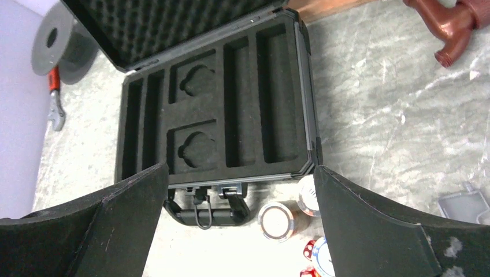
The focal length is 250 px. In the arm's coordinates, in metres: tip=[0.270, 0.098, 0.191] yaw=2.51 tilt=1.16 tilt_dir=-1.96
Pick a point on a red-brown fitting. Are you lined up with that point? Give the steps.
Red-brown fitting: pixel (451, 22)
Spot straight below the gripper: (303, 179)
Gap right in the picture ≈ 0.146 m
Gap up in the picture ≈ 0.151 m
Picture right, in the arm's axes = (cos(yaw), sin(yaw)) = (cos(2.51), sin(2.51)) = (-0.807, 0.590)
Picture up, in the arm's axes = (-sin(yaw), cos(yaw)) = (-0.590, -0.807)
Move = gap right × picture right + gap up × picture up = 0.146 × (-0.807, 0.590) + 0.151 × (-0.590, -0.807) = (-0.207, -0.036) m
New position = tip + move = (0.270, 0.098) + (-0.207, -0.036) = (0.063, 0.062) m
Length of the move = √((-0.207)² + (-0.036)²) = 0.210 m
Lined up (within 0.02 m)? 0.210 ≥ 0.02, so no
